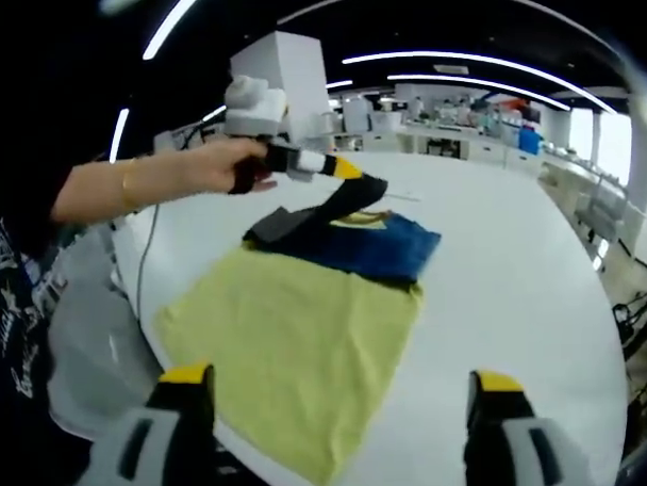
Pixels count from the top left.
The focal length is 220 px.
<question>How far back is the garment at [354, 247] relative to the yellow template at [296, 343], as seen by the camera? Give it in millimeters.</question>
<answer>Approx. 135 mm.</answer>
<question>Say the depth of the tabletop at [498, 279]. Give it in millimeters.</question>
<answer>Approx. 246 mm.</answer>
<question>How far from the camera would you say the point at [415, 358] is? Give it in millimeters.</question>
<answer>Approx. 187 mm.</answer>
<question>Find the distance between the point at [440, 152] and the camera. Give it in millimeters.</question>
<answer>Approx. 3751 mm.</answer>
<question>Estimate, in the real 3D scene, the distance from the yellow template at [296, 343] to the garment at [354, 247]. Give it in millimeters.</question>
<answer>Approx. 188 mm.</answer>
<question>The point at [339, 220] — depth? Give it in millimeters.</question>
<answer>Approx. 454 mm.</answer>
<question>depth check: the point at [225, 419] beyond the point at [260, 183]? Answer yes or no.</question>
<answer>No.</answer>
